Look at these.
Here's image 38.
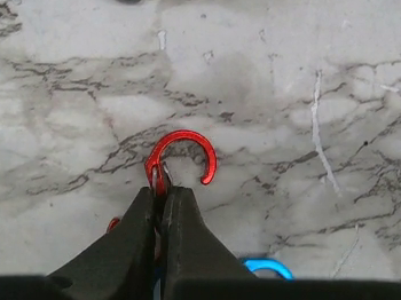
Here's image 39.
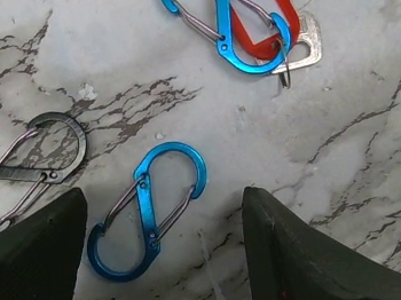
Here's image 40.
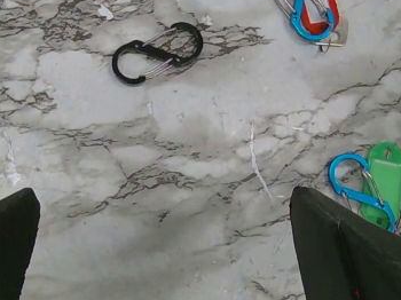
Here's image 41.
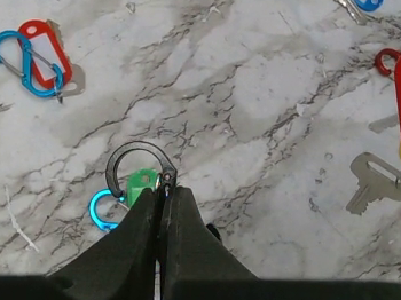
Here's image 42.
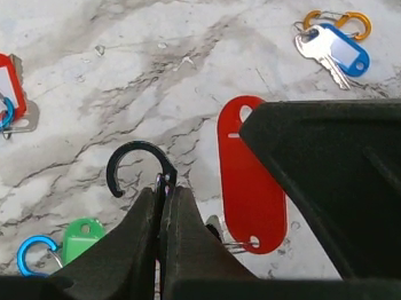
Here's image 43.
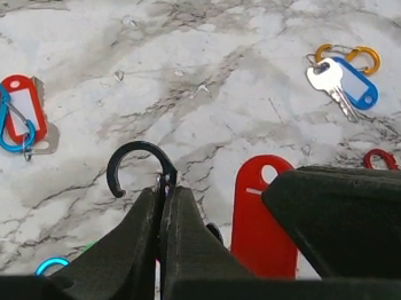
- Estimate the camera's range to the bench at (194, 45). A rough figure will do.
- Roughly 32 cm.
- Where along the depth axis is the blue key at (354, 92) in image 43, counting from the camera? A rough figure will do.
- Roughly 33 cm.
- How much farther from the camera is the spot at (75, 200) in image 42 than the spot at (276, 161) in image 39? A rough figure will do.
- 10 cm.
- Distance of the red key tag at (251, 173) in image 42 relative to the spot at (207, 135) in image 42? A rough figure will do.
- Roughly 15 cm.
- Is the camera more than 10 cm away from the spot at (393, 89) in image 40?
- Yes.
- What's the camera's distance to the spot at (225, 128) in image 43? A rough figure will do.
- Roughly 30 cm.
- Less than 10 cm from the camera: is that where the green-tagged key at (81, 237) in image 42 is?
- No.
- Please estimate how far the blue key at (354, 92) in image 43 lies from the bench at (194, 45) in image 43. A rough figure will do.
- Roughly 12 cm.
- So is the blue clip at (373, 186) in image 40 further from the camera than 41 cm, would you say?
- No.
